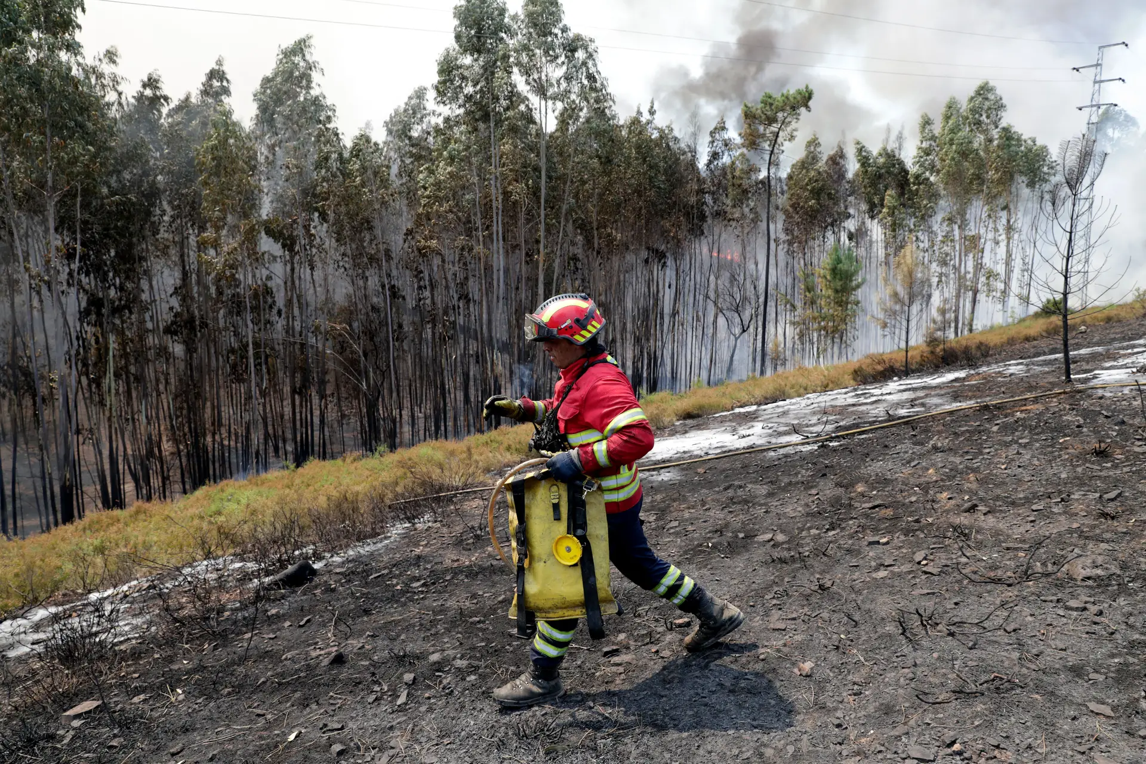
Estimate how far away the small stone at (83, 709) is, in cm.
358.6
